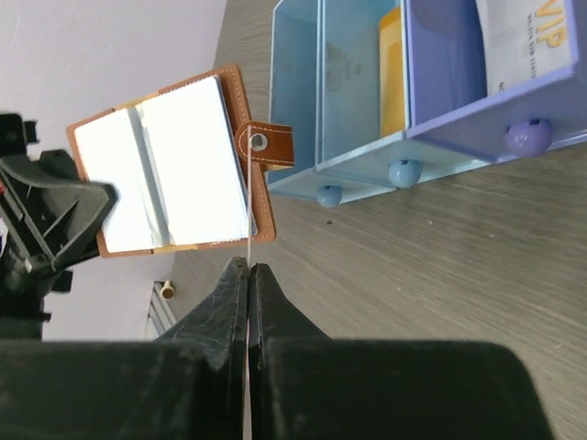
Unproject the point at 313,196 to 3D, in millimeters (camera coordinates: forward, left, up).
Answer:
(347, -15, 19)

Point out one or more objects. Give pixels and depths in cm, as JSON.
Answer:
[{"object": "whitish card", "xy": [521, 34], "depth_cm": 22.7}]

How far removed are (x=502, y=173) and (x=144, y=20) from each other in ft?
2.109

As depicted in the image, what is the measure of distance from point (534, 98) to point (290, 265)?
0.292m

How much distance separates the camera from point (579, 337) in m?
0.212

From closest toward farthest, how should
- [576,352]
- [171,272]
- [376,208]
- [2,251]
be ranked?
[576,352] < [376,208] < [2,251] < [171,272]

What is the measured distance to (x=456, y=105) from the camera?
236mm

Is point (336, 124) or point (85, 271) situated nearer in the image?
point (336, 124)

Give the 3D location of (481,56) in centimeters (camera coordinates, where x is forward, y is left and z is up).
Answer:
(25.4, -10.9, 9.5)

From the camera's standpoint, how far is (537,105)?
0.596 ft

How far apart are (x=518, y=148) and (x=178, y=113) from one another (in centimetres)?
18.3

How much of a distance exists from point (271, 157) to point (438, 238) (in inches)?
5.10

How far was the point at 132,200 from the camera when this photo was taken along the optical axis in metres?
0.282

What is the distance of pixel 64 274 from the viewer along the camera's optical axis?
408 millimetres

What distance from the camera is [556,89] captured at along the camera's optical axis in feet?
0.546

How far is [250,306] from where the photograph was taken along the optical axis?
9.8 centimetres

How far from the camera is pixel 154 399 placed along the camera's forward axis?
1.21 inches

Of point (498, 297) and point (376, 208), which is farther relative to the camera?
point (376, 208)
